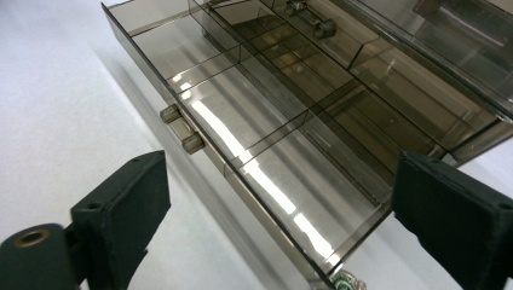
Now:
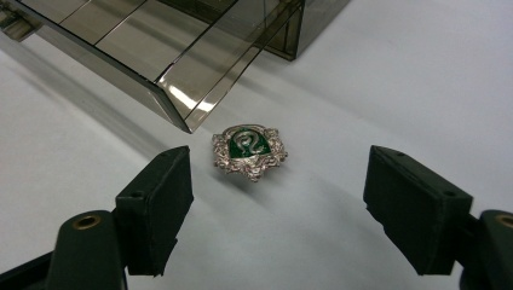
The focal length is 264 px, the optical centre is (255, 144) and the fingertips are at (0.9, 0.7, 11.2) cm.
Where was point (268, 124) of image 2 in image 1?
[356, 273]
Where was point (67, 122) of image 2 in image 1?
[193, 217]
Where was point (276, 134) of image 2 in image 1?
[364, 288]
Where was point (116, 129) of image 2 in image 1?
[234, 239]
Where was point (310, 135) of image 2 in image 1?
out of view
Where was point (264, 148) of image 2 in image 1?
out of view
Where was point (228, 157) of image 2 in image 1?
out of view
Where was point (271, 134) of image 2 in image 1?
[360, 286]
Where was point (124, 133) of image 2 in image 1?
[239, 245]
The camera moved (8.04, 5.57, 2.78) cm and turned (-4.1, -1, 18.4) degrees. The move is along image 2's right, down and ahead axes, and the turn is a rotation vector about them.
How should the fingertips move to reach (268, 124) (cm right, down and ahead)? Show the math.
Same point in image 1: (356, 273)
Lens distortion: small
With the camera's turn undone = (356, 273) rotated by (4.1, 1, -18.4) degrees = (390, 214)
Disparity in x = 390 − 268 = 122 px
Pixels from centre = 390 − 255 = 135 px
Depth = (focal length × move right − pixels from centre × move ahead) ÷ disparity = (264 × 8.04 − 135 × 2.78) ÷ 122 = (2122.56 − 375.3) ÷ 122 = 1747.26 ÷ 122 = 14.3 cm
Right of the camera = (x − centre x) × depth ÷ focal length = (268 − 255) × 14.3 ÷ 264 = 0.7 cm
Down from the camera = (y − centre y) × depth ÷ focal length = (124 − 144) × 14.3 ÷ 264 = -1.1 cm
From the fingertips = (right, down, depth) − fingertips = (0.7, -1.1, 14.3) − (0.9, 0.7, 11.2) = (-0.2, -1.8, 3.1) cm
Between the fingers? no
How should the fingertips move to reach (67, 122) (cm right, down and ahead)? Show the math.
Same point in image 1: (193, 217)
Lens distortion: small
With the camera's turn undone = (193, 217) rotated by (4.1, 1, -18.4) degrees = (222, 212)
Disparity in x = 222 − 67 = 155 px
Pixels from centre = 222 − 255 = -33 px
Depth = (focal length × move right − pixels from centre × move ahead) ÷ disparity = (264 × 8.04 − (-33) × 2.78) ÷ 155 = (2122.56 − (-91.74)) ÷ 155 = 2214.3 ÷ 155 = 14.3 cm
Right of the camera = (x − centre x) × depth ÷ focal length = (67 − 255) × 14.3 ÷ 264 = -10.2 cm
Down from the camera = (y − centre y) × depth ÷ focal length = (122 − 144) × 14.3 ÷ 264 = -1.2 cm
From the fingertips = (right, down, depth) − fingertips = (-10.2, -1.2, 14.3) − (0.9, 0.7, 11.2) = (-11.1, -1.9, 3.1) cm
Between the fingers? no
